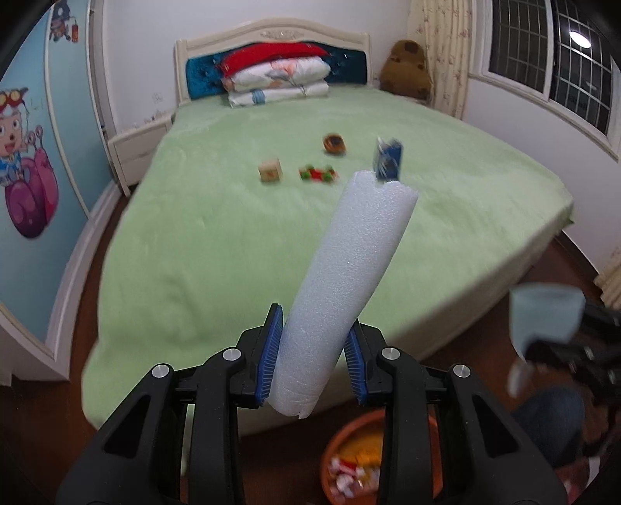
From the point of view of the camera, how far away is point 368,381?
0.232ft

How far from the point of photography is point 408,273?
0.277m

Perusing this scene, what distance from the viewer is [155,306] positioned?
0.238 meters

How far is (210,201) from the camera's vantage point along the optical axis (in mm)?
388

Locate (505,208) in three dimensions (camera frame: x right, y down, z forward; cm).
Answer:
(42.5, -9.6, 39.2)

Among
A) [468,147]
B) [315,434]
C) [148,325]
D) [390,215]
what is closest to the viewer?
[390,215]

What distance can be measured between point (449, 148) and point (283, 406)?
0.859 meters

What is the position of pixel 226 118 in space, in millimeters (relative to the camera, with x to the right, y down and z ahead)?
(-408, -639, 961)

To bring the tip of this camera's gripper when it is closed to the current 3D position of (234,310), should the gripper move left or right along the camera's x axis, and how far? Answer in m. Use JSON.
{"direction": "left", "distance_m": 0.084}

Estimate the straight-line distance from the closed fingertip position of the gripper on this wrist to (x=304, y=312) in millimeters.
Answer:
32

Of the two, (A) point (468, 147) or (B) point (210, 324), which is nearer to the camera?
(B) point (210, 324)

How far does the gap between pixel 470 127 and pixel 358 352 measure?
154.6cm

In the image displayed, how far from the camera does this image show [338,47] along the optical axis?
1572 millimetres

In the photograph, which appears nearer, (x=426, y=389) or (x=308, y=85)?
(x=426, y=389)

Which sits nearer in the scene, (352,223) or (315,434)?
(352,223)

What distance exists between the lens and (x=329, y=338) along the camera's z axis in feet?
0.317

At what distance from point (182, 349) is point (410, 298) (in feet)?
0.868

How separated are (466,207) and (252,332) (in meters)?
0.446

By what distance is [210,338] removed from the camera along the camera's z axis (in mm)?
231

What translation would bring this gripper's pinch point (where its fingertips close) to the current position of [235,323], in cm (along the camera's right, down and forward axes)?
(-8.2, 4.1, 10.8)

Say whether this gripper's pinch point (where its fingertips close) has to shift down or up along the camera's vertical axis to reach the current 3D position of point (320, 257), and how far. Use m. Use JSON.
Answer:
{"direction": "up", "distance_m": 0.033}

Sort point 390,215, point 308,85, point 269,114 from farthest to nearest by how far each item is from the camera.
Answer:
1. point 308,85
2. point 269,114
3. point 390,215

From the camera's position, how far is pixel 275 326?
0.101m

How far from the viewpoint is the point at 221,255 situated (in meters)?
0.294

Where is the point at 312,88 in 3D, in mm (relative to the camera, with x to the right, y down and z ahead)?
(0, -1083, 1315)

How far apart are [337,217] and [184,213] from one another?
1.156ft

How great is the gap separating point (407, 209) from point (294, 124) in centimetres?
84.1
